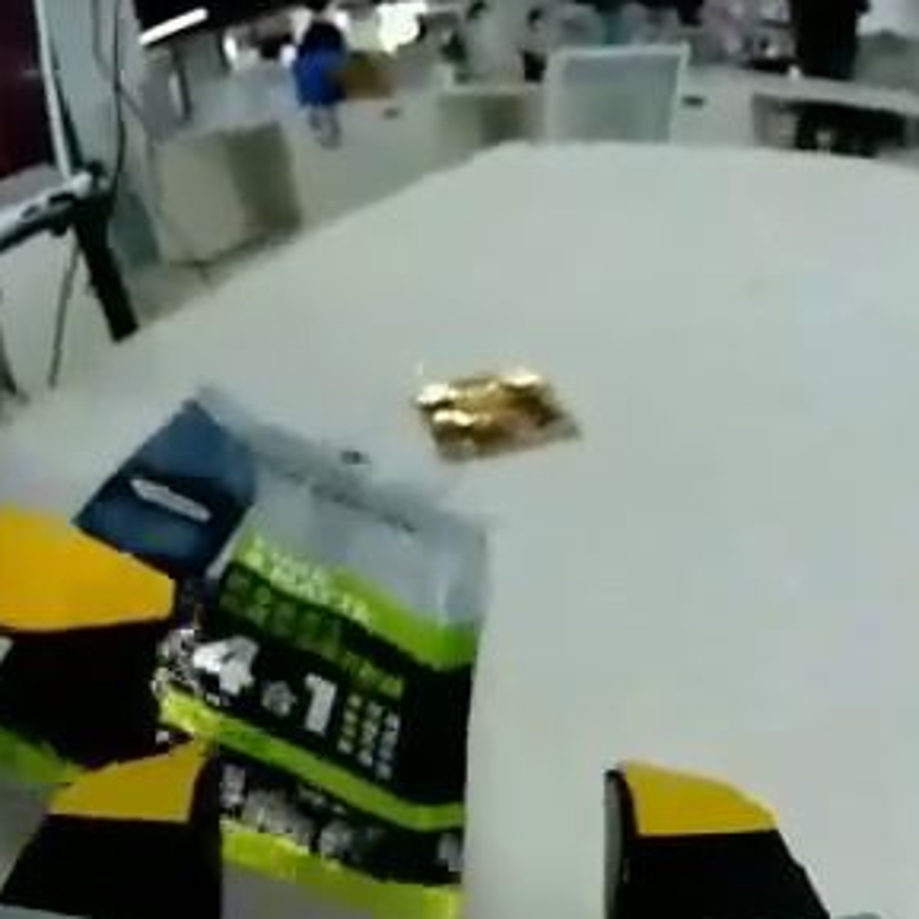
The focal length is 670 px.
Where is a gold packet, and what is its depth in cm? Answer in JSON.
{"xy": [481, 411], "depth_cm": 31.4}
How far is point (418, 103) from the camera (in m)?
2.293
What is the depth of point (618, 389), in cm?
31.3
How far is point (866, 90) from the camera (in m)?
1.830
